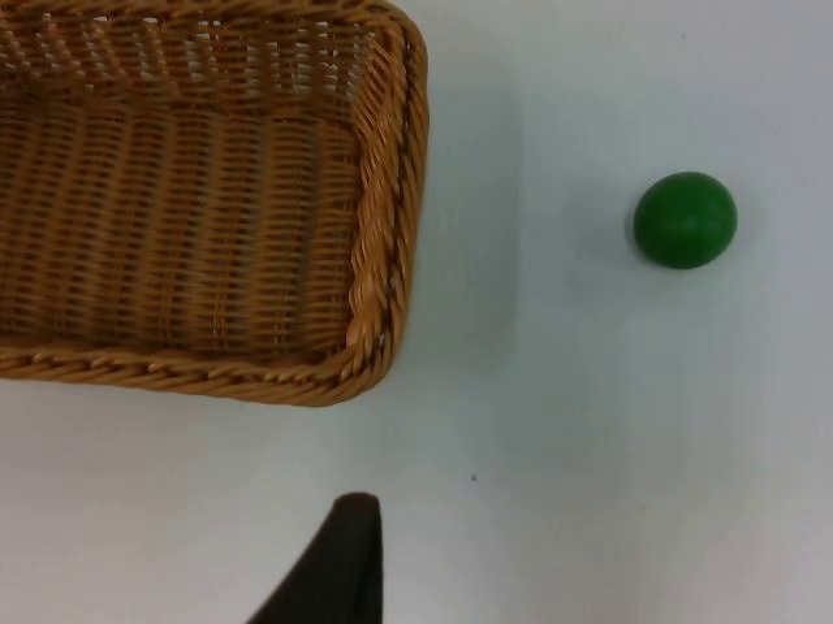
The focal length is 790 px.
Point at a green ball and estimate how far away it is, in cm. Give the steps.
Location: (686, 219)
Opposite edges: (684, 172), (684, 269)
Apparent size = 269 − 172 = 97 px
Physical size ≈ 4.3 cm
Distance = focal length × physical size ÷ apparent size = 790 × 4.3 ÷ 97 = 35.0 cm
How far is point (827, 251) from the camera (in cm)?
37.6
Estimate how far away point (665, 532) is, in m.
0.340
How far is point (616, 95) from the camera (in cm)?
40.8
